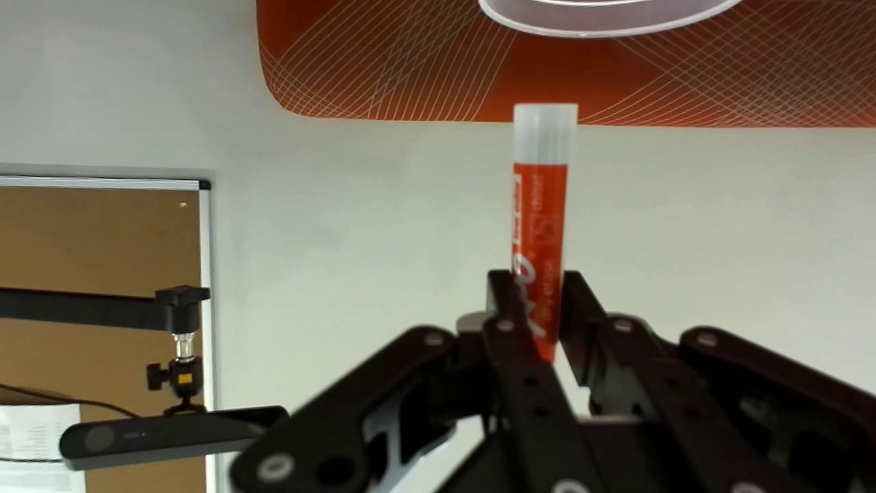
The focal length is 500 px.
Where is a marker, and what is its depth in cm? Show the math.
Location: (541, 213)
Edge pixels: (513, 230), (563, 233)
Span in the image = √((563 - 513)² + (233 - 230)²) = 50 px
Actual span ≈ 1.5 cm
Distance from the camera = focal length · actual span / span in the image = 500 · 1.5 / 50 = 15.0 cm
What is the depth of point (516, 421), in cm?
8.6
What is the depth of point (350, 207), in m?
1.05
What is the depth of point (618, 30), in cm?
22.1
